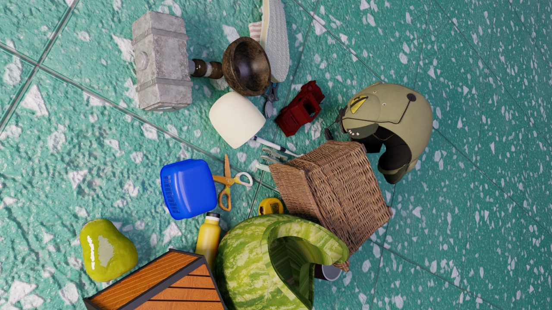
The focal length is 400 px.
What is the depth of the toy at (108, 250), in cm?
68.2
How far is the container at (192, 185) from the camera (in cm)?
78.6
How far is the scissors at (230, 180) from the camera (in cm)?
87.4
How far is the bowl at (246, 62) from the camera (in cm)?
82.2
